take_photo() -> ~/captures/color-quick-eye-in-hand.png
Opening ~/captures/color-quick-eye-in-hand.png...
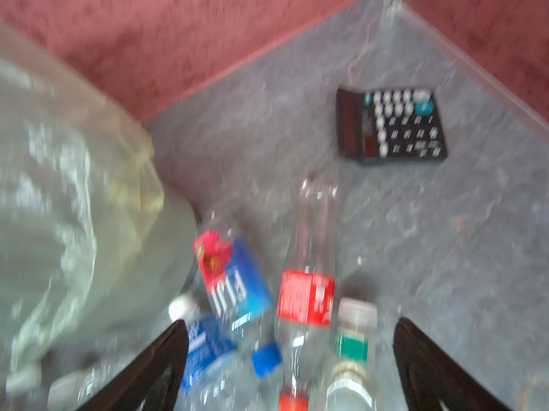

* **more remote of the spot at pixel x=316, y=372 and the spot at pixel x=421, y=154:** the spot at pixel x=421, y=154
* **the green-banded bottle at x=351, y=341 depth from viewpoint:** 0.229 metres
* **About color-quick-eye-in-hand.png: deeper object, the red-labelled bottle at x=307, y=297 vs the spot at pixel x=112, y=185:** the red-labelled bottle at x=307, y=297
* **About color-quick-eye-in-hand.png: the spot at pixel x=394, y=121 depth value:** 0.319 metres
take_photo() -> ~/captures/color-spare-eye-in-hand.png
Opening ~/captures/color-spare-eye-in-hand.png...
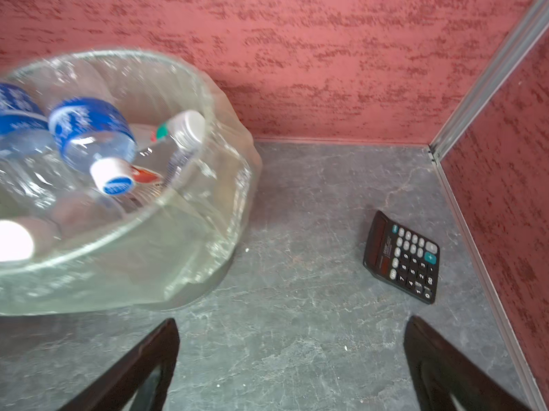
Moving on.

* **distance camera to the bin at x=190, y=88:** 0.280 metres
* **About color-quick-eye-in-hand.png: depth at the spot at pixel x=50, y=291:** 0.154 metres
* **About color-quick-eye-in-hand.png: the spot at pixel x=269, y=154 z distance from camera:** 0.393 metres
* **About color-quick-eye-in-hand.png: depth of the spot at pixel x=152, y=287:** 0.298 metres
